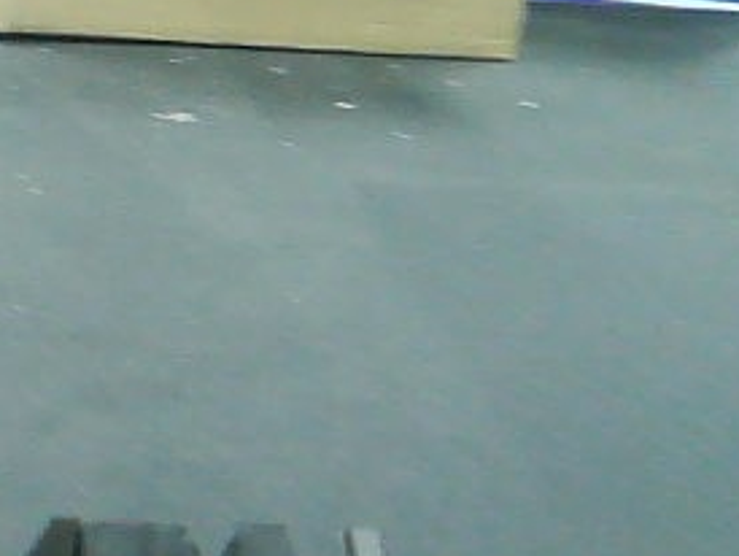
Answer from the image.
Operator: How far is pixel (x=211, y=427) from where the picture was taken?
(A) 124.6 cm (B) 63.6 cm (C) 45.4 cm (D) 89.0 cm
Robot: (C)
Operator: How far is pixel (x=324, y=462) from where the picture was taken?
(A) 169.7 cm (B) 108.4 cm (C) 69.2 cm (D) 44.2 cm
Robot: (D)
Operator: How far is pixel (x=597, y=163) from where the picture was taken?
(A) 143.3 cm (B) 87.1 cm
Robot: (B)
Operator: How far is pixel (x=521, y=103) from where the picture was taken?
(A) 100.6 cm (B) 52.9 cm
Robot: (A)
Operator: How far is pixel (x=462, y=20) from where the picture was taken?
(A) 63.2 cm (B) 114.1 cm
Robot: (B)
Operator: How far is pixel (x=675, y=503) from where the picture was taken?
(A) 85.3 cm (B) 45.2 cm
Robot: (B)
